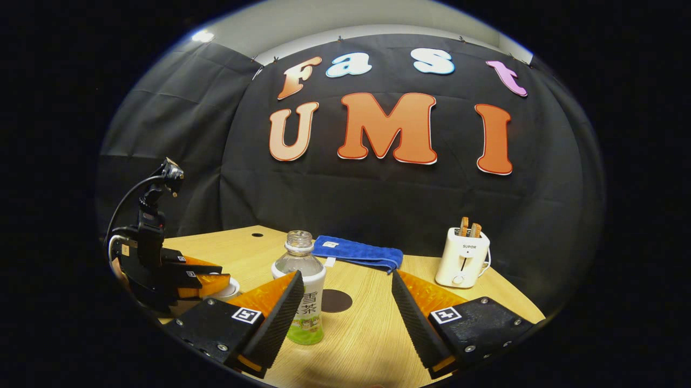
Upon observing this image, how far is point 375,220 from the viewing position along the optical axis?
1.959 ft

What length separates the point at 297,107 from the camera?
0.708 meters

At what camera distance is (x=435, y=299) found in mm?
82

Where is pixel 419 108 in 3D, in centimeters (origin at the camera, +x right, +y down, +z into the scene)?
(26.1, -36.5, 50.4)

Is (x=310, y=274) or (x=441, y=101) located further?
(x=441, y=101)

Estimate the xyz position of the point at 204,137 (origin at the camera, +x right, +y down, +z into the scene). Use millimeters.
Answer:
(-831, -406, 703)

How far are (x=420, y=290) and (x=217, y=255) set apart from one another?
54.7cm

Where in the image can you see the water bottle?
[306, 302]

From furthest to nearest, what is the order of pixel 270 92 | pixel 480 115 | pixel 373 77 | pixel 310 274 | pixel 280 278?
pixel 270 92 → pixel 373 77 → pixel 480 115 → pixel 310 274 → pixel 280 278

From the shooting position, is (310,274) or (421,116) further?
(421,116)

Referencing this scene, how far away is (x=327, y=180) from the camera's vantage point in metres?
0.653

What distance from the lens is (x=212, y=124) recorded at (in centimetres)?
74.0

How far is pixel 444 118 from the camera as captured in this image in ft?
1.551

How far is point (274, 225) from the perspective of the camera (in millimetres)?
764

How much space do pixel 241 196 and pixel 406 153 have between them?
0.861 metres

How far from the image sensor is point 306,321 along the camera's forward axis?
0.552 feet

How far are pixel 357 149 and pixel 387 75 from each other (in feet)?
1.393

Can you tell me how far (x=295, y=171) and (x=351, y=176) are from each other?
0.254m
